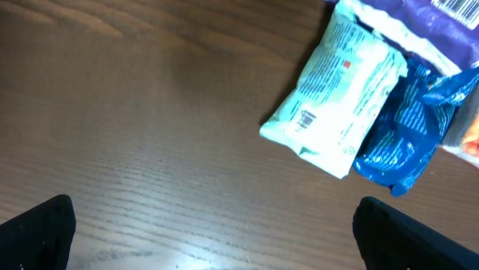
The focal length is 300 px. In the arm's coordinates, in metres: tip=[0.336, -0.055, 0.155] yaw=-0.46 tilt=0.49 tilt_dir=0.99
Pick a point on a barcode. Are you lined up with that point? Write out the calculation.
Barcode: pixel (455, 2)
Where the gripper would land: (200, 151)
Error right in the picture ≈ 0.190 m
Error up in the picture ≈ 0.117 m
Picture right, in the arm's axes = (cos(yaw), sin(yaw)) = (cos(-0.46), sin(-0.46)) = (0.896, -0.444)
Picture up, in the arm's axes = (-sin(yaw), cos(yaw)) = (0.444, 0.896)
Move = error right × picture right + error up × picture up = 0.190 × (0.896, -0.444) + 0.117 × (0.444, 0.896) = (0.222, 0.020) m
Target = tip + move = (0.336, -0.055) + (0.222, 0.020) = (0.558, -0.035) m
Length of the move = √(0.222² + 0.020²) = 0.223 m
Lined up (within 0.02 m)? 0.223 ≥ 0.02, so no
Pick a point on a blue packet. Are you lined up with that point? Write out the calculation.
Blue packet: pixel (411, 125)
Where the gripper would land: (200, 151)
Error right in the picture ≈ 0.172 m
Error up in the picture ≈ 0.024 m
Picture right, in the arm's axes = (cos(yaw), sin(yaw)) = (cos(-0.46), sin(-0.46)) = (0.896, -0.444)
Picture up, in the arm's axes = (-sin(yaw), cos(yaw)) = (0.444, 0.896)
Move = error right × picture right + error up × picture up = 0.172 × (0.896, -0.444) + 0.024 × (0.444, 0.896) = (0.165, -0.055) m
Target = tip + move = (0.336, -0.055) + (0.165, -0.055) = (0.501, -0.110) m
Length of the move = √(0.165² + (-0.055)²) = 0.174 m
Lined up (within 0.02 m)? 0.174 ≥ 0.02, so no
